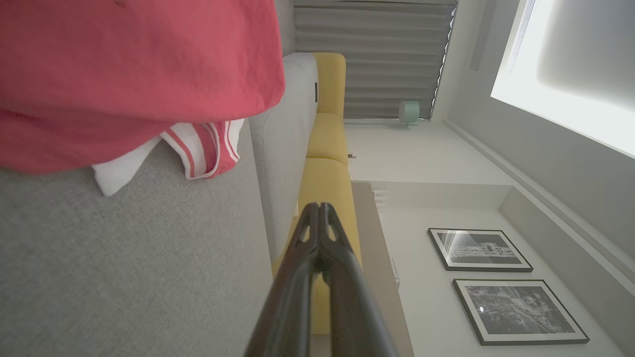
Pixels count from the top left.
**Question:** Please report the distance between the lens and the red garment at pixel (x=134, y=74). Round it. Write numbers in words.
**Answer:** Ten centimetres

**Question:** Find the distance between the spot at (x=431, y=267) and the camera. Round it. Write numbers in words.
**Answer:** One hundred seventy-two centimetres

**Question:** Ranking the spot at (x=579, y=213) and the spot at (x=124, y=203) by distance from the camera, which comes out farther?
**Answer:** The spot at (x=579, y=213)

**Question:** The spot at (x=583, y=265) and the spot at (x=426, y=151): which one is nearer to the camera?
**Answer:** The spot at (x=583, y=265)

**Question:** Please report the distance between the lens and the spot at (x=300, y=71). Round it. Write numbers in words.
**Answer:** One hundred fifty-one centimetres

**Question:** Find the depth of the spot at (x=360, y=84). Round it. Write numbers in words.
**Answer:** Three hundred sixty-seven centimetres

